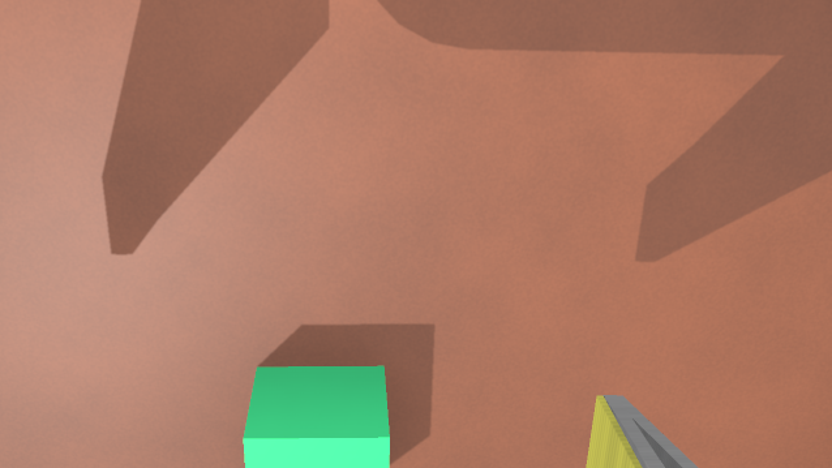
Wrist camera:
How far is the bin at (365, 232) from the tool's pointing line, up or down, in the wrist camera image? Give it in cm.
1.9 up

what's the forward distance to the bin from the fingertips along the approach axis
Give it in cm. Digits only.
5.0

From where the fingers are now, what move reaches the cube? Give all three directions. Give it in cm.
0.5 right; 2.0 down; 2.3 forward

